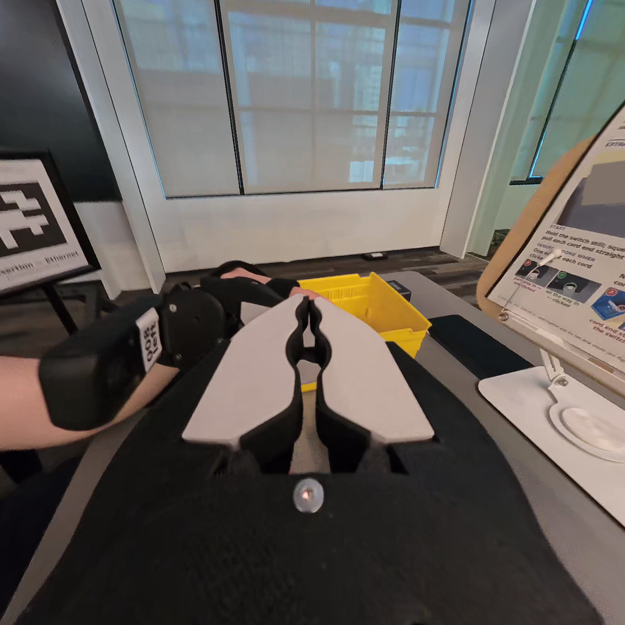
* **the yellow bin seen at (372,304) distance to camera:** 56.8 cm
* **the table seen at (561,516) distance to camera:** 26.7 cm
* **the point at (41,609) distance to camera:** 4.1 cm
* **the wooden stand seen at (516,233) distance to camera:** 35.7 cm
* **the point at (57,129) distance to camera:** 99.0 cm
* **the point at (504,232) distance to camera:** 353.7 cm
